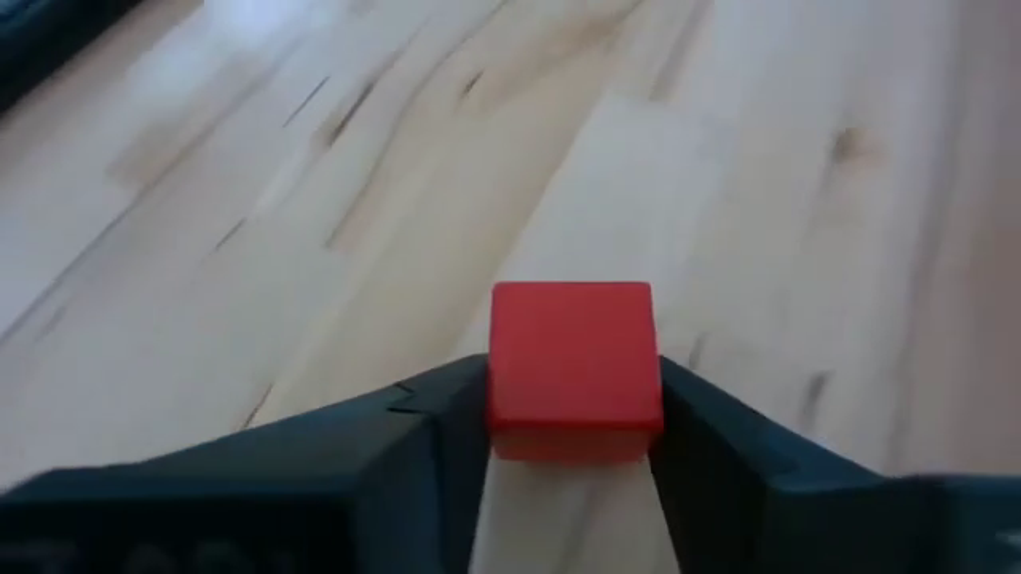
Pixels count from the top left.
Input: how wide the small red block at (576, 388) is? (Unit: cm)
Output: 3.1 cm
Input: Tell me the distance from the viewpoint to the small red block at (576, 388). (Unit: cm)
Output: 9.2 cm
